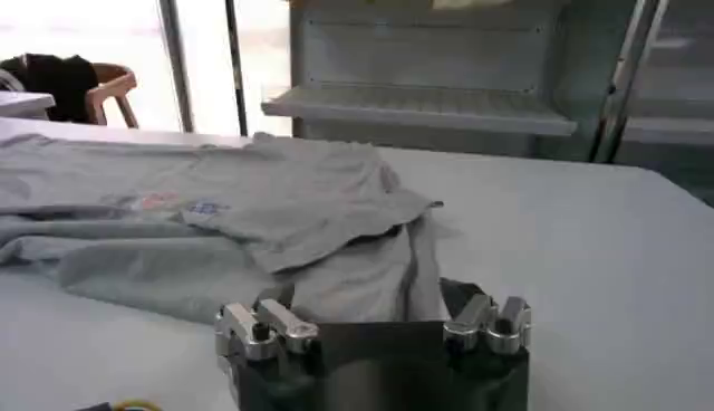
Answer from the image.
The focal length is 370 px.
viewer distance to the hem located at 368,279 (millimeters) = 264
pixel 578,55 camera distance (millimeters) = 1041
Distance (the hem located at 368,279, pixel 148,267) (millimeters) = 160
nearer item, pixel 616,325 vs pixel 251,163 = pixel 616,325
